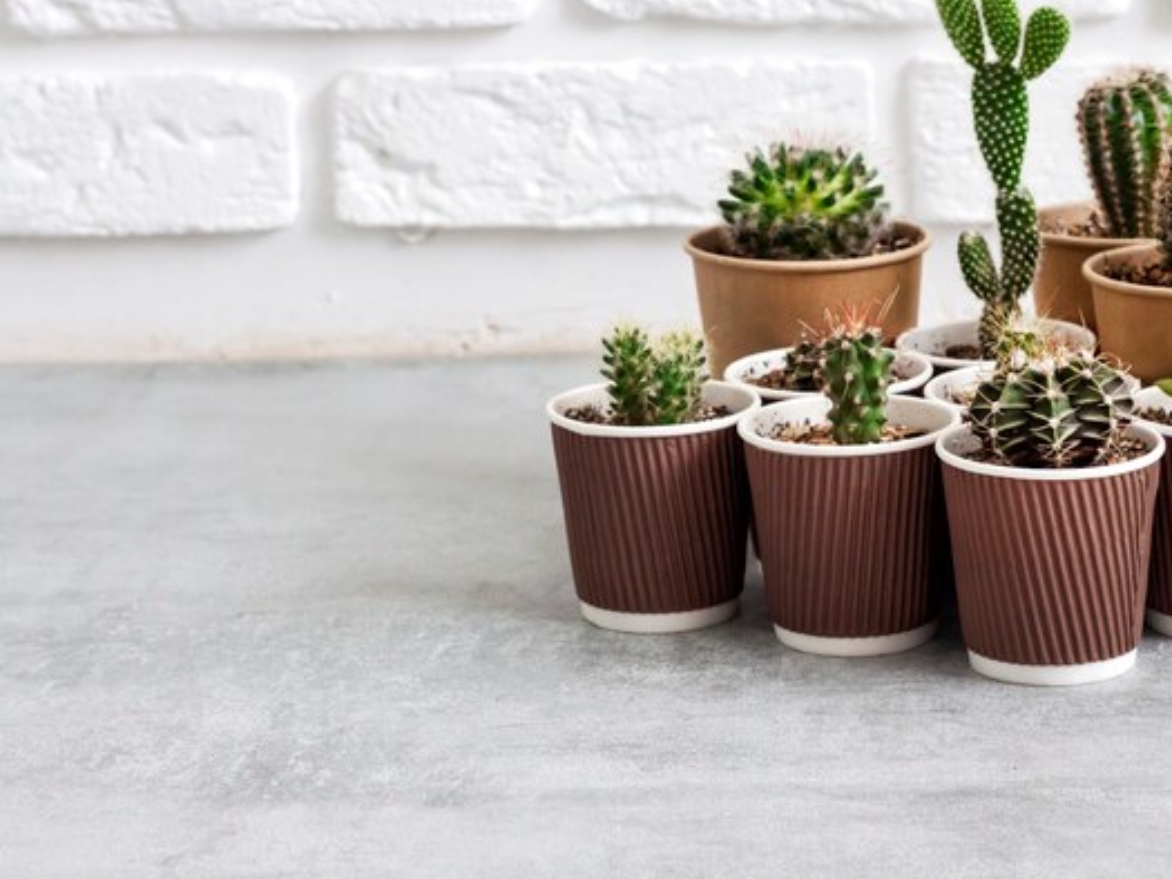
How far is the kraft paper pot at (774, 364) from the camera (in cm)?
108.2
